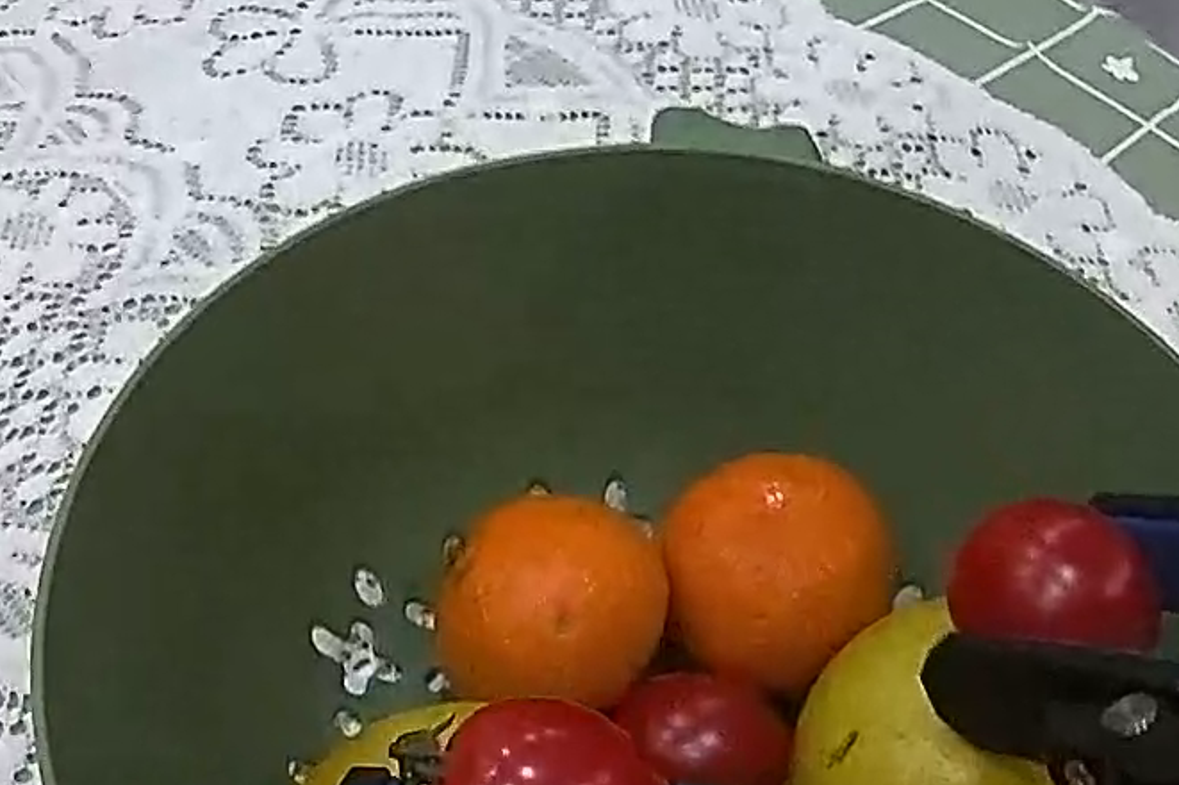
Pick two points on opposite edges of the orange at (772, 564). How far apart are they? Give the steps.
Real size ≈ 4.5 cm
Opposite edges: (686, 645), (860, 482)
Size in the image = √((860 - 686)² + (645 - 482)²) = 238 px
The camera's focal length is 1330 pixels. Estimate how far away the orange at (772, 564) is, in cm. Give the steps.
Depth = focal length × real size / size in the image = 1330 × 4.5 / 238 = 25.1 cm
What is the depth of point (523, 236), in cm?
24.5
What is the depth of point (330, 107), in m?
0.384
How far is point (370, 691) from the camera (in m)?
0.258
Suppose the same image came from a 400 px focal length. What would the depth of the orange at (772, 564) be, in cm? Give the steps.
Depth = focal length × real size / size in the image = 400 × 4.5 / 238 = 7.6 cm
